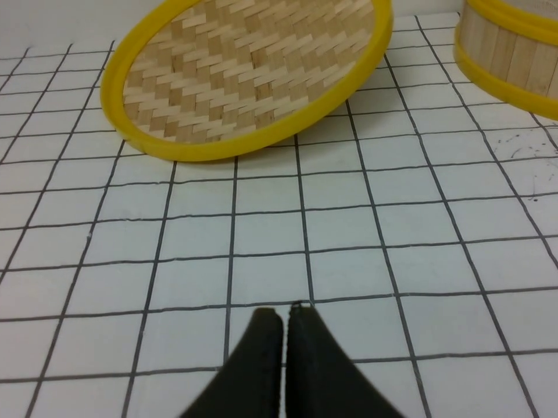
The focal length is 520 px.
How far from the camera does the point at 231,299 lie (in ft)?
1.000

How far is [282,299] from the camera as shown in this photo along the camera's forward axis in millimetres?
302

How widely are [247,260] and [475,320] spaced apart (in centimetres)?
13.5

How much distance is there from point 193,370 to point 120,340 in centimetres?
4.8

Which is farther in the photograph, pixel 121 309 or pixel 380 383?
pixel 121 309

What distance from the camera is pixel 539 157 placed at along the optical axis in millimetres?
387

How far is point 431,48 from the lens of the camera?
1.741 feet

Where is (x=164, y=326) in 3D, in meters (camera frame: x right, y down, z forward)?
(-0.064, 0.066, 0.293)

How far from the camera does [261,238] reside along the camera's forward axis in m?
0.342

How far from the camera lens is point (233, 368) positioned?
88mm

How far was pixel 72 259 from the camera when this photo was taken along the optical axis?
1.110ft

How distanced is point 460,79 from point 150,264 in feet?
1.064

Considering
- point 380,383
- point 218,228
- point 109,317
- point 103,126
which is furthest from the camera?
point 103,126

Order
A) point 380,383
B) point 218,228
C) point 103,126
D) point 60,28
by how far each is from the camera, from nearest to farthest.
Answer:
point 380,383
point 218,228
point 103,126
point 60,28

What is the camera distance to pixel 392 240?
333mm

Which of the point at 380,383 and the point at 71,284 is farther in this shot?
the point at 71,284

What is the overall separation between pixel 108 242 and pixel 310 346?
0.916 ft

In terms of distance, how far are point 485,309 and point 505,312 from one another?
0.010m

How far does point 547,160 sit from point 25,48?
0.548 meters

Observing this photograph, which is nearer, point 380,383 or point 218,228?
point 380,383

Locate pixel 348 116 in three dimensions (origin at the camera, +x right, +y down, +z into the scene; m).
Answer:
(0.059, -0.078, 0.446)

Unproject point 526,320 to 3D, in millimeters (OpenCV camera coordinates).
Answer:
(132, 60, 282)

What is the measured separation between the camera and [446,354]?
0.269m
